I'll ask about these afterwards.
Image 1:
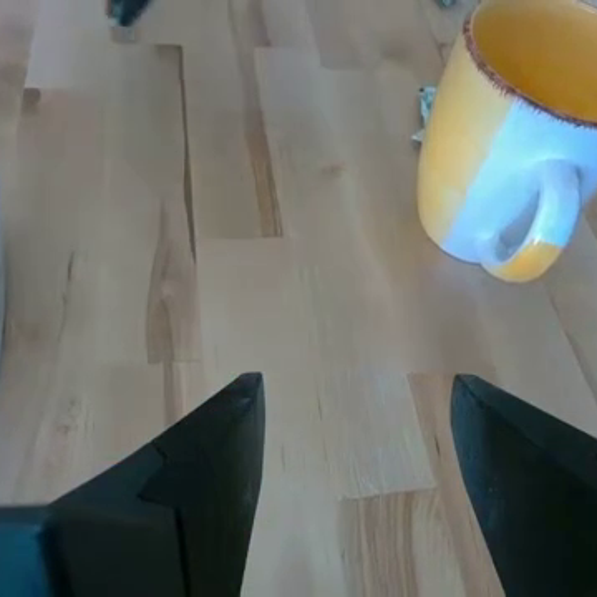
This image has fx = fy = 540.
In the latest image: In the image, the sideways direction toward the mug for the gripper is right.
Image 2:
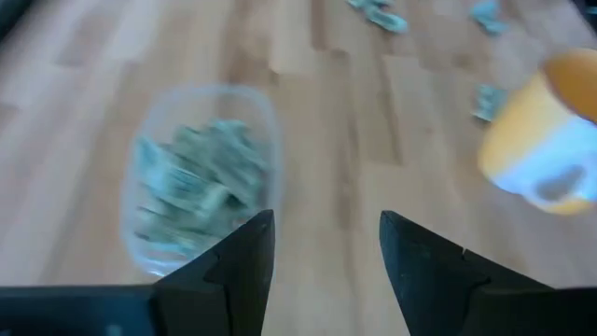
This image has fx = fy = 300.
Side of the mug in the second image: right.
